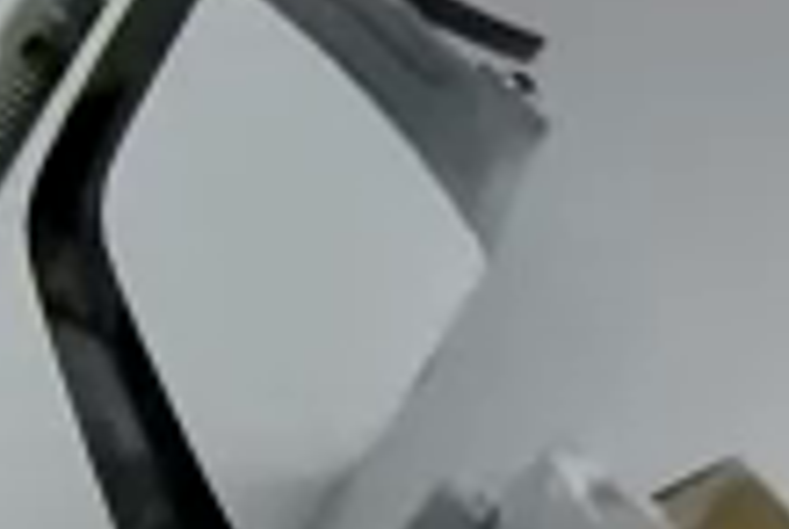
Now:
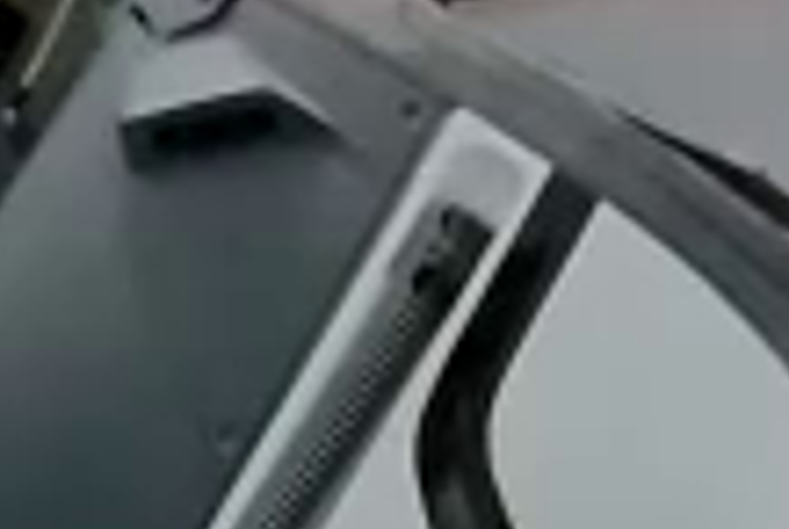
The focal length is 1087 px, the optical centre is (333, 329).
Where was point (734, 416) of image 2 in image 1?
[362, 201]
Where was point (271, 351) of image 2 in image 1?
out of view
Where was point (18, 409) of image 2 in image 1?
out of view
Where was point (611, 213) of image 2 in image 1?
out of view
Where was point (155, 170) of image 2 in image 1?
out of view
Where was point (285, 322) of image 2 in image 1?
out of view
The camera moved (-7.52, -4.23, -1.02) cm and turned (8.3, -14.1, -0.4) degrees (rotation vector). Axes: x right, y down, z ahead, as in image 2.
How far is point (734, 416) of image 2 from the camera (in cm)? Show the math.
Match in image 1: (362, 201)
Lens distortion: too large to triangulate
Depth ≈ 67.8 cm
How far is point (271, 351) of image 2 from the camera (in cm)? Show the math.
Match in image 1: out of view, so can't triangulate
Depth ≈ 72.0 cm
